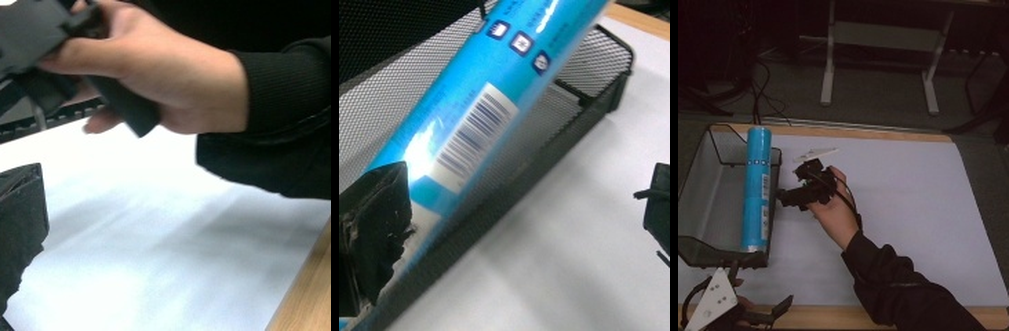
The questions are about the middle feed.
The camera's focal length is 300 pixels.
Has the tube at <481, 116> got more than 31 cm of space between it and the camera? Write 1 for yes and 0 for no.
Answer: 0
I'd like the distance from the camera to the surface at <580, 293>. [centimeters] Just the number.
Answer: 20.6
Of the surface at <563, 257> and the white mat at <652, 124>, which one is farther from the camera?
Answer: white mat at <652, 124>
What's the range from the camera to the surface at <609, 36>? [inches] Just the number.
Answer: 8.8
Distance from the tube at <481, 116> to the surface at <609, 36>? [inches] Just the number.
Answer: 5.0
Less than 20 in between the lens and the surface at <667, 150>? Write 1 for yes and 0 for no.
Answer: 1
